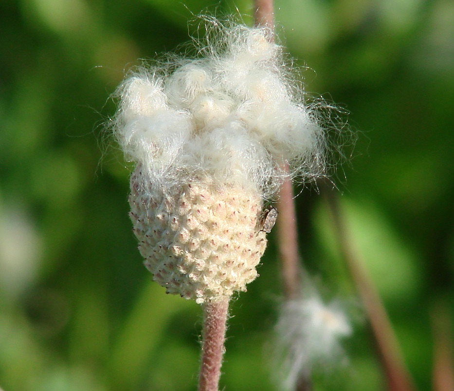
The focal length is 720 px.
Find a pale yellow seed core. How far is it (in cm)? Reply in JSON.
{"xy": [198, 237], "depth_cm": 5.8}
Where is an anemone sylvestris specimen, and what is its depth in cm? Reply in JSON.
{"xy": [214, 159], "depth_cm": 5.8}
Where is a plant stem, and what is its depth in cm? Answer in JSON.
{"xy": [288, 242], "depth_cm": 7.4}
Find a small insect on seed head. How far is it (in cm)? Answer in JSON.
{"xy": [268, 219], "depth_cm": 6.0}
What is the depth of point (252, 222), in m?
0.059
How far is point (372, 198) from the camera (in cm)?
10.1
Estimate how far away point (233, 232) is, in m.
0.058
